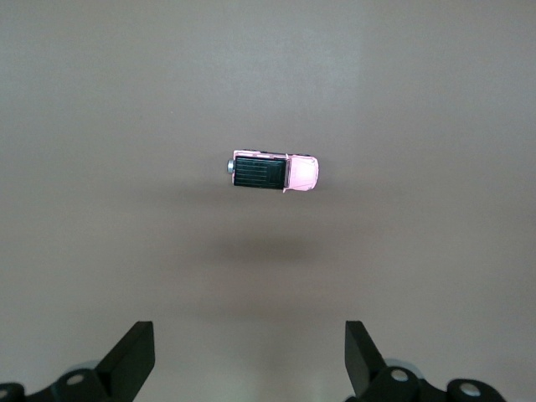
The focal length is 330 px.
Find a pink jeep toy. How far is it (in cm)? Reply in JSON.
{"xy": [260, 169], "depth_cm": 44.7}
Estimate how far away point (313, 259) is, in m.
0.536
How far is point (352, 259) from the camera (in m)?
0.536
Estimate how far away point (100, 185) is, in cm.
50.4
